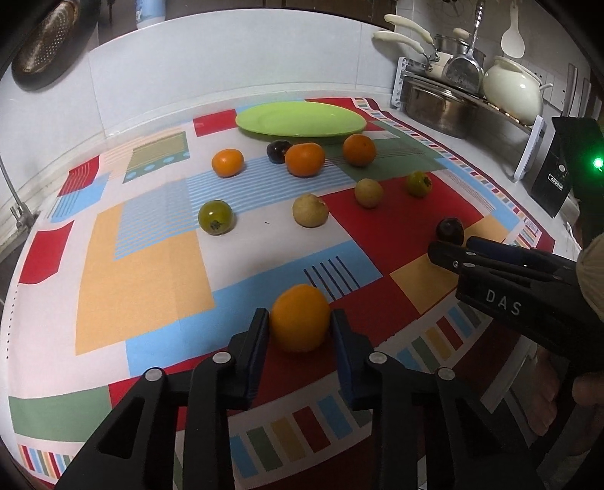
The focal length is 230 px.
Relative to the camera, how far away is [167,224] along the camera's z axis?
0.615 ft

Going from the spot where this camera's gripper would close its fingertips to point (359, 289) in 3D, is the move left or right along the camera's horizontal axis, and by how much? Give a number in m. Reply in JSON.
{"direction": "right", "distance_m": 0.040}

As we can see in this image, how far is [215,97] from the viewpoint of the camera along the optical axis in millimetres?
362

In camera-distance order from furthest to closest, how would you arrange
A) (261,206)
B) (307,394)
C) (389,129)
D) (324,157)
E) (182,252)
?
(389,129) > (324,157) > (261,206) > (182,252) > (307,394)

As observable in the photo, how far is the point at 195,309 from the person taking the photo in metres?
0.136

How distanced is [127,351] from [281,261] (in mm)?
127

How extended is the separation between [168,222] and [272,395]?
0.172 m

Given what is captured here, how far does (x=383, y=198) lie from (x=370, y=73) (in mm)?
490

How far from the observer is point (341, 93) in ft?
1.496

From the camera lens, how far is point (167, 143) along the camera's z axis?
12.68 inches

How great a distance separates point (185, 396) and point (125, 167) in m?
0.378

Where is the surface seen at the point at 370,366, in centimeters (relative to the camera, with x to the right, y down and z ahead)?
(2.5, 3.9, 7.2)

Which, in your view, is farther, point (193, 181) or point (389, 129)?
point (389, 129)

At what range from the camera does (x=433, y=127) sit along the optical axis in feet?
1.443

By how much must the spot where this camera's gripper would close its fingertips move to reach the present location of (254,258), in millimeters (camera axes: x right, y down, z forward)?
(-32, -32, 34)

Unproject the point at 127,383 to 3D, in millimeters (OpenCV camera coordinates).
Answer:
(-107, 79, 97)

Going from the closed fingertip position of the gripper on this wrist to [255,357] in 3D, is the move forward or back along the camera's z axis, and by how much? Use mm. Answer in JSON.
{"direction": "back", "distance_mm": 48}

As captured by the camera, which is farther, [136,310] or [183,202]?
[183,202]

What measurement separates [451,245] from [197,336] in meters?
0.179

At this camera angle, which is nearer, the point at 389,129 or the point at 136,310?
the point at 136,310

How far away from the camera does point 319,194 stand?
0.218m

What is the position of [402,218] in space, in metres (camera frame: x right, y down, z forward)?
(0.096, -0.034, 0.200)

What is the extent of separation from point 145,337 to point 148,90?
44.1cm

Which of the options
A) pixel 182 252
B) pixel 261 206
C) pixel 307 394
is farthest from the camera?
pixel 261 206

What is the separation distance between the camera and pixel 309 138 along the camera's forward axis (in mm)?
310

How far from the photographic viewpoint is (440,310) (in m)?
0.138

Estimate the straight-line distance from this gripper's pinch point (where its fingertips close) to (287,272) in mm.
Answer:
36
